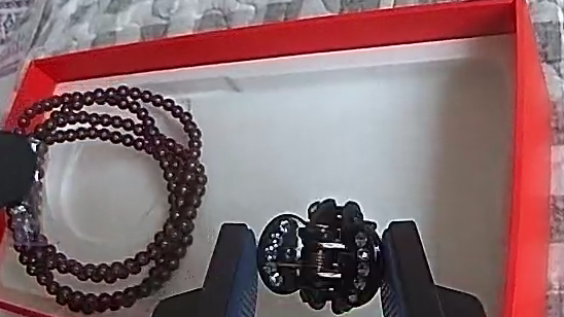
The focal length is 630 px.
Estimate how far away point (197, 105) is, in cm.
20.1
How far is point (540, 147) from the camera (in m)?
0.155
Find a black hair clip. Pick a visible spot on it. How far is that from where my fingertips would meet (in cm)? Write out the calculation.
Where the fingertips would meet: pixel (327, 256), depth ≈ 12.9 cm
Black hair clip: pixel (326, 257), depth ≈ 11.8 cm
Ahead = object depth − fingertip depth = 11.8 − 12.9 = -1.1 cm
Right of the fingertips ≈ 0.0 cm
Down from the fingertips ≈ -0.3 cm
Total distance = √(ahead² + right² + down²) = √((-1.1)² + 0.0² + (-0.3)²) = 1.1 cm
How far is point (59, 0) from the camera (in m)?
0.375
